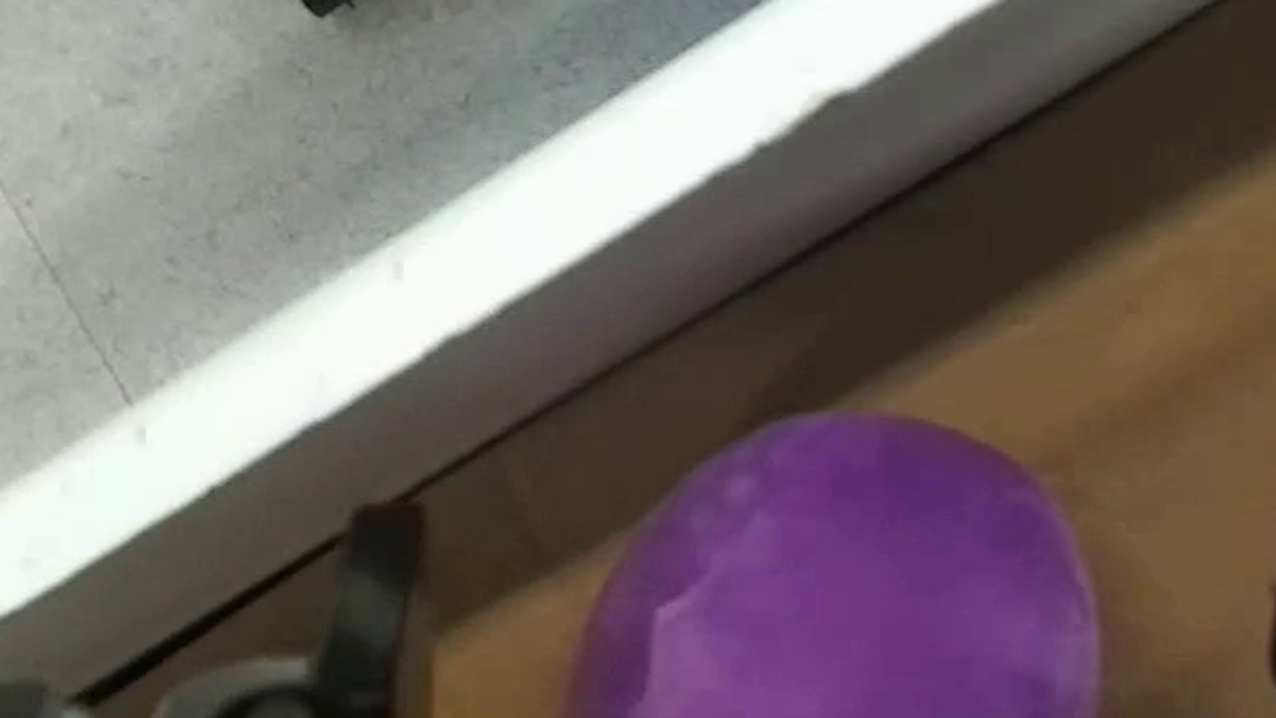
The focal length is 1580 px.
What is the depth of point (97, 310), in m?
0.755
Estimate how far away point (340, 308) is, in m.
0.155
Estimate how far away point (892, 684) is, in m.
0.158
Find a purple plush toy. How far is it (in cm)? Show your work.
Pixel: (849, 658)
Edge pixels: (584, 628), (1095, 710)
Span in pixels = √((1095 - 584)² + (710 - 628)²) = 518 px
Real span ≈ 5.4 cm
Distance from the camera = focal length × real span / span in pixels = 1580 × 5.4 / 518 = 16.5 cm
